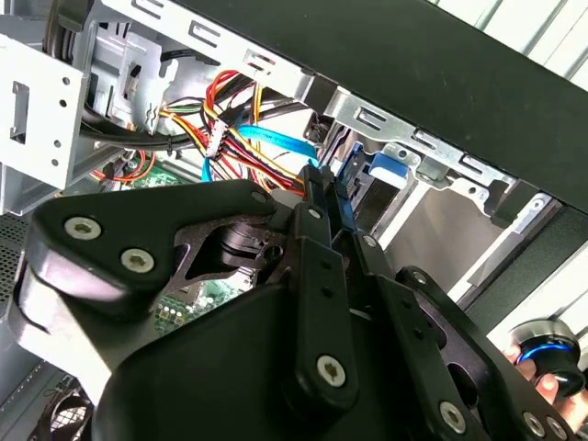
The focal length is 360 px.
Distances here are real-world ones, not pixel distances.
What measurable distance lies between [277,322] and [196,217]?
0.034 m

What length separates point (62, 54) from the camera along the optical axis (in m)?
0.168

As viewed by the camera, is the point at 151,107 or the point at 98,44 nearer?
the point at 151,107

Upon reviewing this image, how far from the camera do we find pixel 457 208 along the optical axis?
0.251 m

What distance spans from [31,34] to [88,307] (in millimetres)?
155

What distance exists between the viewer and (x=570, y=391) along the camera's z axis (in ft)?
1.178

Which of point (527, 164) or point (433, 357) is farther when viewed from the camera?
point (527, 164)

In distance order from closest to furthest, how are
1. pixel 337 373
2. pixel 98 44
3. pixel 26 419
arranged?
pixel 337 373
pixel 98 44
pixel 26 419

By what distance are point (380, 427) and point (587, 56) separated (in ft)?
1.088

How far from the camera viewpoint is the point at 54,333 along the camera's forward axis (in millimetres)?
72

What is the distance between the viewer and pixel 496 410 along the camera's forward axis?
0.085m

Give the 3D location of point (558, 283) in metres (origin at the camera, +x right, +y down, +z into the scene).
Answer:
(0.271, 0.066, 0.367)

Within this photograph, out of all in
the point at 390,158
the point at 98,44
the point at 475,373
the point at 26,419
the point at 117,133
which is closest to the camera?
the point at 475,373

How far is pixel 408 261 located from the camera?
29.3 centimetres

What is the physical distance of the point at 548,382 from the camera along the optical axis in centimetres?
34.6

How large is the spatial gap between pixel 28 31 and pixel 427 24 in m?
0.167

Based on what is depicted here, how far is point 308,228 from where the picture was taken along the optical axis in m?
0.115

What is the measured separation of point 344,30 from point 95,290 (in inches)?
4.37

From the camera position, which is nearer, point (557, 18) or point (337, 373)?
point (337, 373)

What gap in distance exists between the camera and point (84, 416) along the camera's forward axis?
34.6cm

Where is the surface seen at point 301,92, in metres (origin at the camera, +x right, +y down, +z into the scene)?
(0.004, -0.049, 0.142)

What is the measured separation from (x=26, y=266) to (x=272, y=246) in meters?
0.065

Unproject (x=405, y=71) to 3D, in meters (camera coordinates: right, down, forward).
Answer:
(0.040, -0.052, 0.128)
